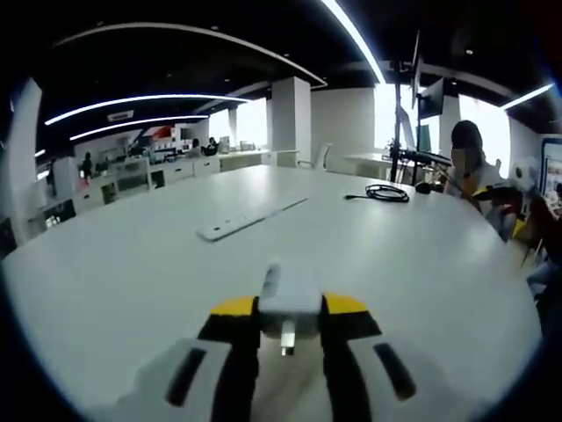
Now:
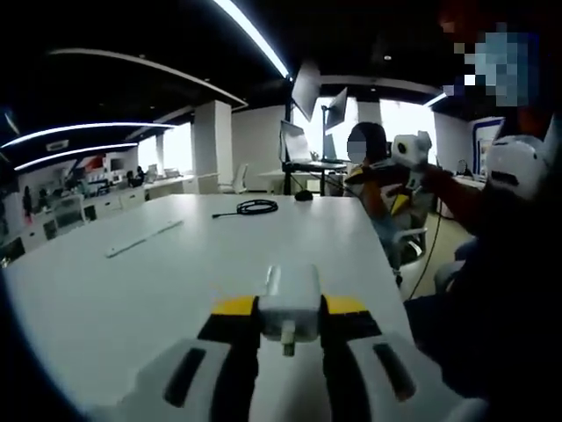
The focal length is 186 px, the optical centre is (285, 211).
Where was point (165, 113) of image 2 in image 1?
[239, 87]
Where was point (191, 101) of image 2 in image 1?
[268, 76]
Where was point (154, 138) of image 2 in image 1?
[226, 111]
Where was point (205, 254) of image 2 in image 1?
[383, 251]
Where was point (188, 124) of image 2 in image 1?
[263, 99]
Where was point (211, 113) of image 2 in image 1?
[289, 90]
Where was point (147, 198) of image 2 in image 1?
[221, 167]
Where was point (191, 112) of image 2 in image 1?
[268, 87]
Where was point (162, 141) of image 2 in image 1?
[236, 114]
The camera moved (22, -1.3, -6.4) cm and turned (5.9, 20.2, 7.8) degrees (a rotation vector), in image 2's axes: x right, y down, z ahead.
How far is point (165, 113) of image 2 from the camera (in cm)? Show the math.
In image 1: (239, 87)
Lens distortion: too large to triangulate
Depth by eye ≈ 407.5 cm
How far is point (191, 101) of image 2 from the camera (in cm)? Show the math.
In image 1: (268, 76)
Lens distortion: too large to triangulate
Depth by eye ≈ 373.1 cm
